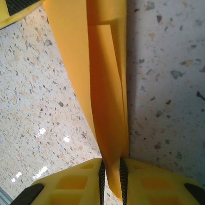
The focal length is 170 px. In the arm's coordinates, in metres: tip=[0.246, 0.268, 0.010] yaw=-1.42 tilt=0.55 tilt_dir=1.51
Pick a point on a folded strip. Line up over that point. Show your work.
Folded strip: pixel (101, 85)
Where the gripper would land: (112, 166)
Offset right in the image ≈ -0.004 m
Offset up in the image ≈ 0.046 m
Image right, in the arm's axes = (cos(yaw), sin(yaw)) = (cos(-1.42), sin(-1.42)) = (0.150, -0.989)
Image up, in the arm's axes = (-sin(yaw), cos(yaw)) = (0.989, 0.150)
Move = offset right × image right + offset up × image up = -0.004 × (0.150, -0.989) + 0.046 × (0.989, 0.150) = (0.045, 0.011) m
Target = tip + move = (0.246, 0.268) + (0.045, 0.011) = (0.291, 0.279) m
Distance to move = √(0.045² + 0.011²) = 0.046 m
Lined up before the move (within 0.02 m)? 0.046 ≥ 0.02, so no
